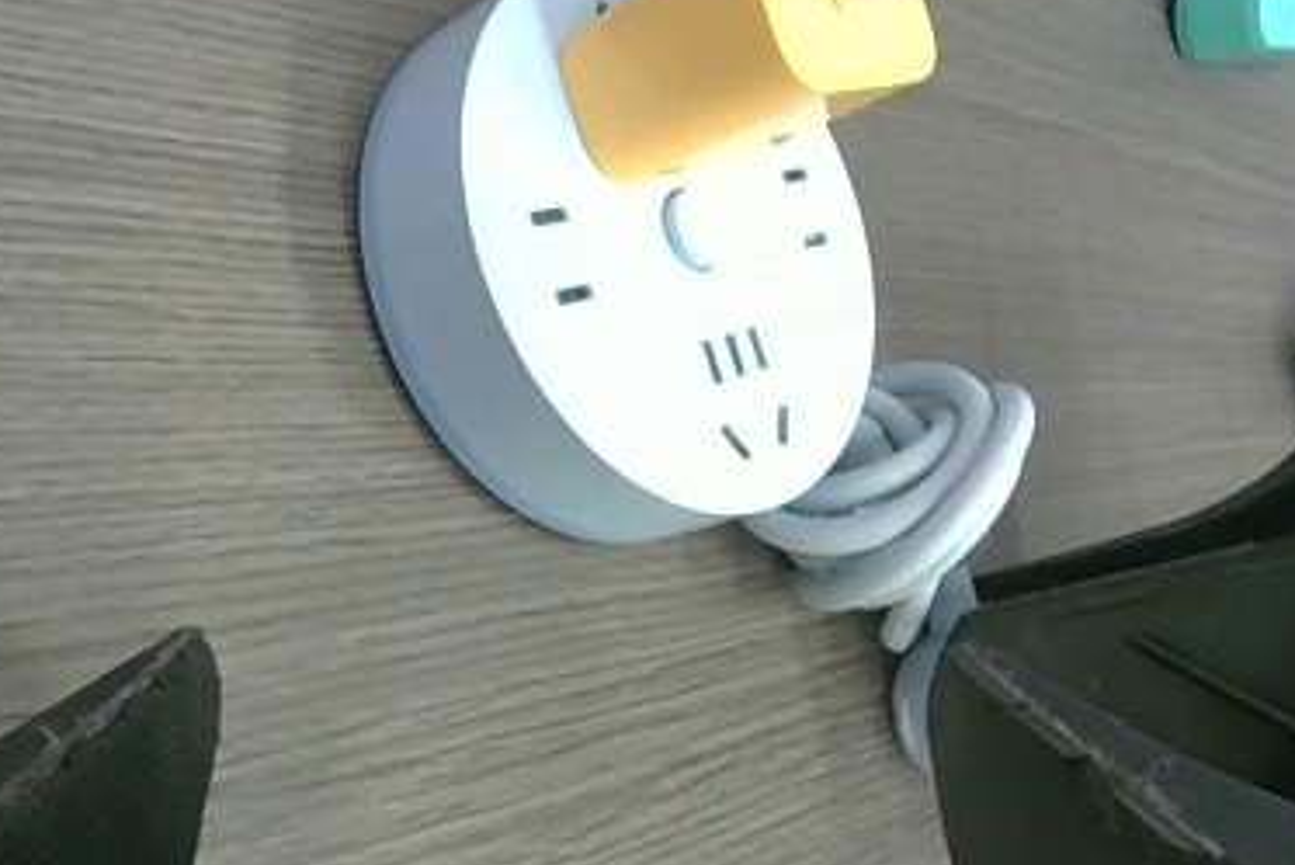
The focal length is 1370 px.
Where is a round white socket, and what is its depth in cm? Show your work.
Location: (633, 356)
Endpoints: (411, 57), (819, 474)
Size in the image = √((819 − 411)² + (474 − 57)²) = 583 px
Real size ≈ 9.9 cm
Distance from the camera = focal length × real size ÷ size in the image = 1370 × 9.9 ÷ 583 = 23.3 cm
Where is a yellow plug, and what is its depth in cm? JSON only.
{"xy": [734, 50], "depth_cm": 19.5}
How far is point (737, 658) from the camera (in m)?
0.28
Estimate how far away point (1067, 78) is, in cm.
43.2
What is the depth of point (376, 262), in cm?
21.7
